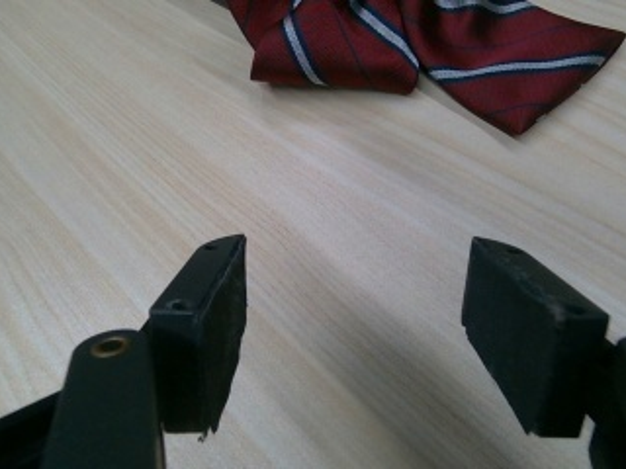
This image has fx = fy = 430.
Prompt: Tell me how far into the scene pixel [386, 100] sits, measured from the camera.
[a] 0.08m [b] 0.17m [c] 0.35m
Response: b

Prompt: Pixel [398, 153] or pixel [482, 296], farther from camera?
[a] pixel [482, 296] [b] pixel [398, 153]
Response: b

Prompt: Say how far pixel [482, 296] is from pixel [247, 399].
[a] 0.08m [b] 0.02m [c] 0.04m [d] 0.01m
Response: a

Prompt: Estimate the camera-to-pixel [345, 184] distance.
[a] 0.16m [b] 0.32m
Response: a

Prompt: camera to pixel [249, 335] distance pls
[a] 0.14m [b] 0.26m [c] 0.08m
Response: a

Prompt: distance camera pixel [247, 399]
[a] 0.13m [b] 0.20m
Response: a

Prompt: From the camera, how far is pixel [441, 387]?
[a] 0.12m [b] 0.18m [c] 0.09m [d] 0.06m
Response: a

